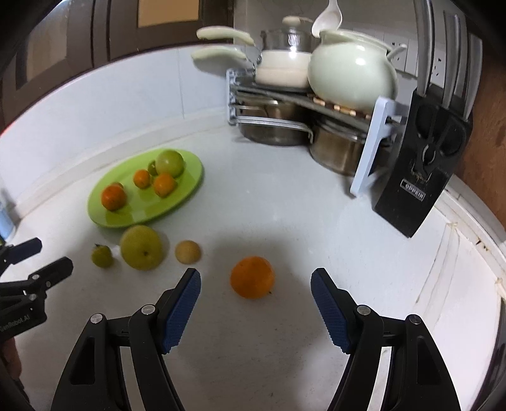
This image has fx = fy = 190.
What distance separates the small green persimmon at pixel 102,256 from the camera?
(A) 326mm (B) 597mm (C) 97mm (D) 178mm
D
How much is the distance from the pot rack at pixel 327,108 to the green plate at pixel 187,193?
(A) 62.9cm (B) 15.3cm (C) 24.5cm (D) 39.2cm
C
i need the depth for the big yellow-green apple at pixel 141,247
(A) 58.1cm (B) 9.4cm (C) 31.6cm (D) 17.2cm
D
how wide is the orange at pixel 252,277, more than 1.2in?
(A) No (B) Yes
B
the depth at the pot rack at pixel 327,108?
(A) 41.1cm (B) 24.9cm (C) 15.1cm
B
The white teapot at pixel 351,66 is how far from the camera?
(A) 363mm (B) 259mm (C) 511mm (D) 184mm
D
